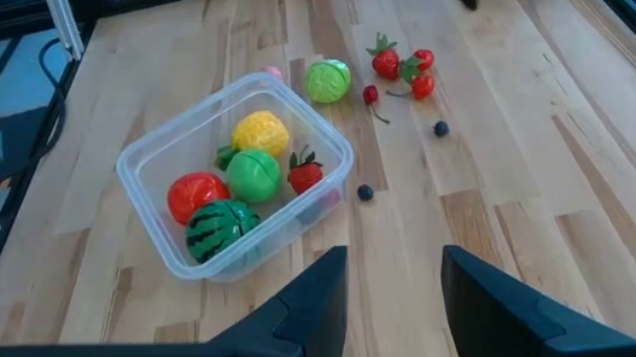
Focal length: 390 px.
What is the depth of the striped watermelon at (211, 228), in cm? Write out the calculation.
Real span ~ 5.6 cm
Opposite edges: (187, 245), (246, 205)
Apparent span = sqrt((246 - 187)**2 + (245 - 205)**2) = 71 px
Distance = focal length * real span / apparent span = 390 * 5.6 / 71 = 30.8 cm
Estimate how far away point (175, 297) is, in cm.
34.7
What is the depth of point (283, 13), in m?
0.582
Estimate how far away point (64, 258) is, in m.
0.386
